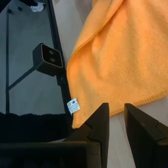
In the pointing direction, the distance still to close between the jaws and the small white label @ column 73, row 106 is 129 mm.
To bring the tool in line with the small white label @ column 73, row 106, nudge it left.
